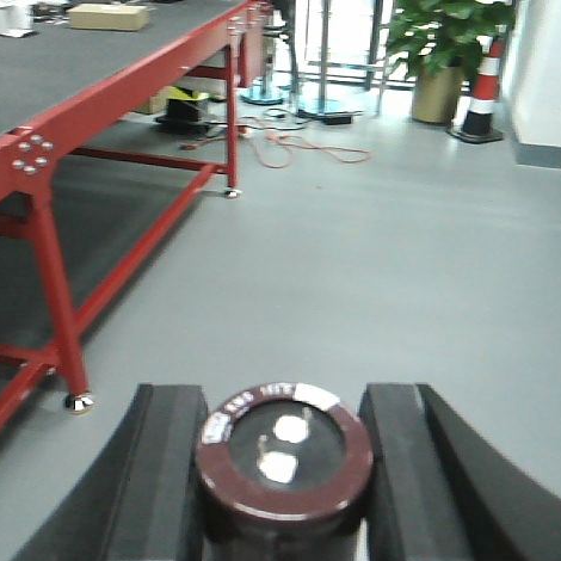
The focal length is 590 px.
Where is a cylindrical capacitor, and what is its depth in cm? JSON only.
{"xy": [284, 456], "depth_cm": 9.9}
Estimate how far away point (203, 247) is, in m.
2.21
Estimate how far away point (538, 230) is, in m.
2.33
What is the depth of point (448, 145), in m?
3.03
